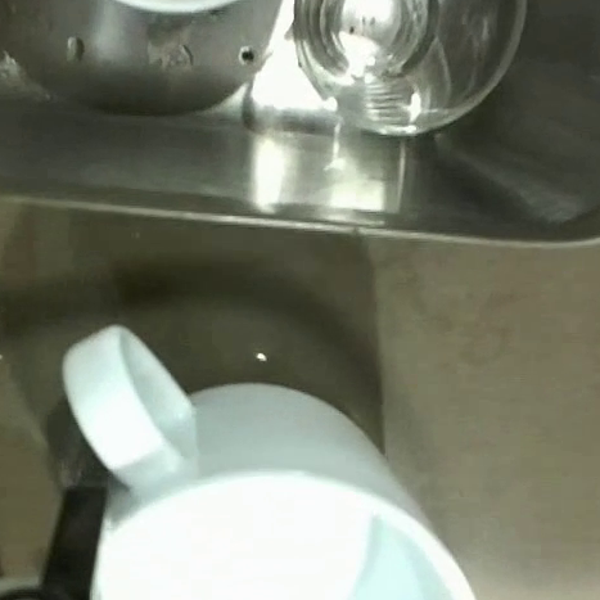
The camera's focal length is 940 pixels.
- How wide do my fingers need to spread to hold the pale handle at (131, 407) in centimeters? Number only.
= 3.2
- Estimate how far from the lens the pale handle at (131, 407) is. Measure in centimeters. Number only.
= 17.6
